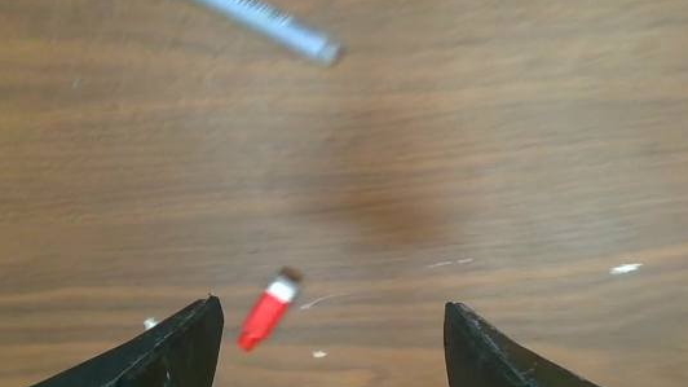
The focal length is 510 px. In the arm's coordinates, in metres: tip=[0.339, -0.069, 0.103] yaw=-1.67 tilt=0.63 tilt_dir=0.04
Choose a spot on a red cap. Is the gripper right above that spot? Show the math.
Red cap: pixel (267, 311)
Going straight down, the gripper lands at: (359, 237)
Offset right in the image ≈ -0.043 m
Offset up in the image ≈ -0.034 m
Image right, in the arm's axes = (cos(yaw), sin(yaw)) = (cos(-1.67), sin(-1.67)) = (-0.099, -0.995)
Image up, in the arm's axes = (-sin(yaw), cos(yaw)) = (0.995, -0.099)
Move = offset right * image right + offset up * image up = -0.043 * (-0.099, -0.995) + (-0.034) * (0.995, -0.099) = (-0.030, 0.046) m
Goal = tip + move = (0.339, -0.069) + (-0.030, 0.046) = (0.309, -0.023) m
Distance to move = sqrt((-0.030)^2 + 0.046^2) = 0.055 m
Lined up (within 0.02 m)? 0.055 >= 0.02, so no
